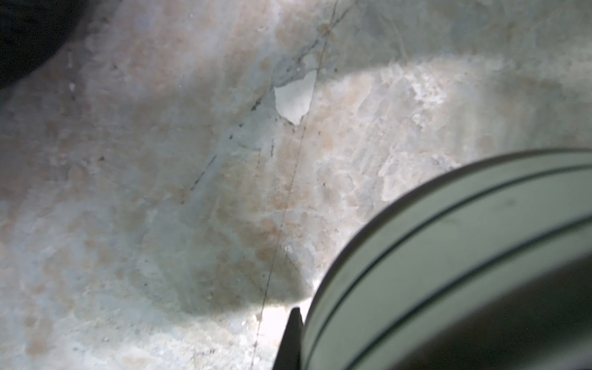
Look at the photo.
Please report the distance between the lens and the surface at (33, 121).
~0.09 m.
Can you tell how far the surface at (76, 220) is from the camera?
~0.09 m.
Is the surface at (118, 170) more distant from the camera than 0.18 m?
No.
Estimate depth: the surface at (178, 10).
~0.09 m.
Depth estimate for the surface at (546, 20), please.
~0.10 m.
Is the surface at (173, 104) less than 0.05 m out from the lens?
No.
